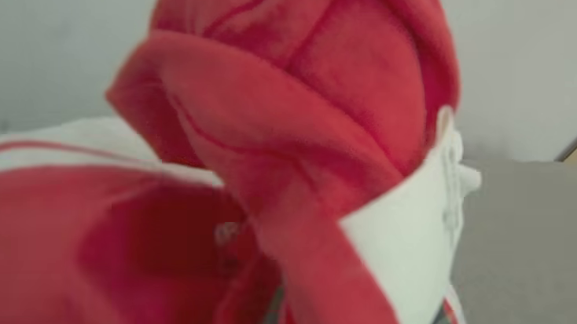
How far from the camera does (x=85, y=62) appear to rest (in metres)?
0.317

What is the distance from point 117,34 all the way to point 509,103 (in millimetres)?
552

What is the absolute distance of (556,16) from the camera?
0.464 m

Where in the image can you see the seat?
(567, 297)

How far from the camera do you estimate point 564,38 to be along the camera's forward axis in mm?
500

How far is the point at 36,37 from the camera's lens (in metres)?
0.292

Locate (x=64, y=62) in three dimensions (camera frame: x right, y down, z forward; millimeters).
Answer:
(-163, -73, 312)

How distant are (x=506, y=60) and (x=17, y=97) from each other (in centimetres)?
54.1

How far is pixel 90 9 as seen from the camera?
11.44 inches

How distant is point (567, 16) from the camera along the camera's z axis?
0.469 metres

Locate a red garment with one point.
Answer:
[300,94]

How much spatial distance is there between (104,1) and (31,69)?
75 millimetres

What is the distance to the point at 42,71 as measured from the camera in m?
0.311

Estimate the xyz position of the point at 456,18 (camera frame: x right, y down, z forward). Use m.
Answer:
(0.187, -0.164, 0.406)

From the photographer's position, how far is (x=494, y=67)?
0.494 meters
